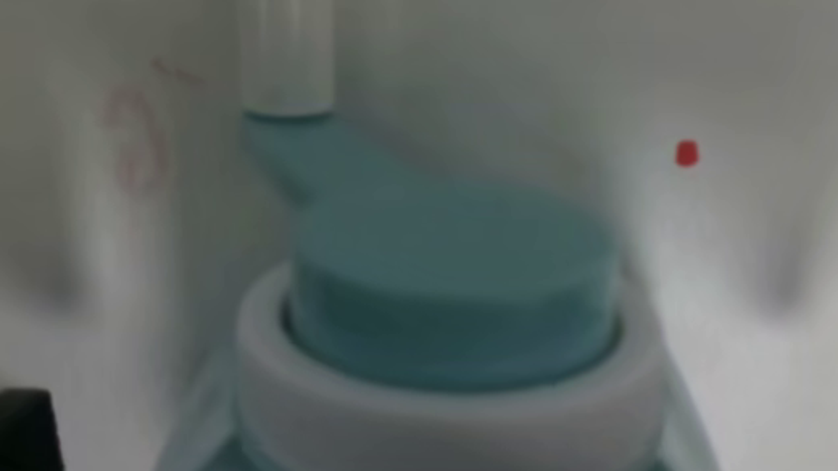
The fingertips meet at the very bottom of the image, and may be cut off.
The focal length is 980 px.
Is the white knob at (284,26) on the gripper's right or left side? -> left
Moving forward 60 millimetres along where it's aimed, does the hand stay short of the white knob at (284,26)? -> no
